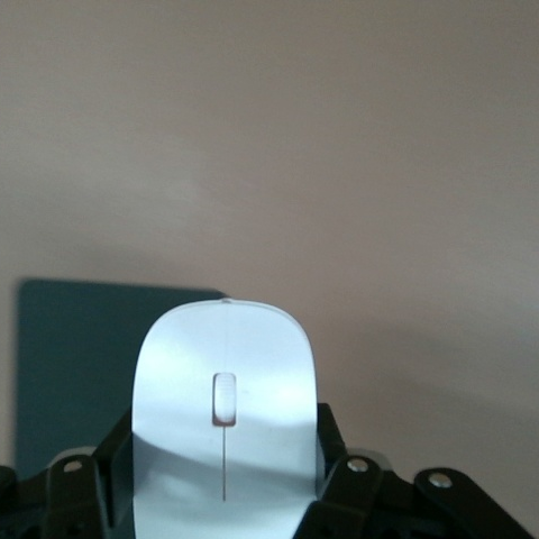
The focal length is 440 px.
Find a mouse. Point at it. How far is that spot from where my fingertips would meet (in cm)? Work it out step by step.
Where the fingertips would meet: pixel (228, 438), depth: about 16.4 cm
Mouse: pixel (224, 426), depth: about 12.7 cm
Forward = object depth - fingertip depth = 12.7 - 16.4 = -3.7 cm
Right of the fingertips: about 0.1 cm
Down from the fingertips: about -1.8 cm
Straight-line distance = sqrt(forward^2 + right^2 + down^2) = sqrt((-3.7)^2 + 0.1^2 + (-1.8)^2) = 4.1 cm
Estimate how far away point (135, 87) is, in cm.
30.2
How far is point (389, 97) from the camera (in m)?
0.278
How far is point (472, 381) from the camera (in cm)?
27.4
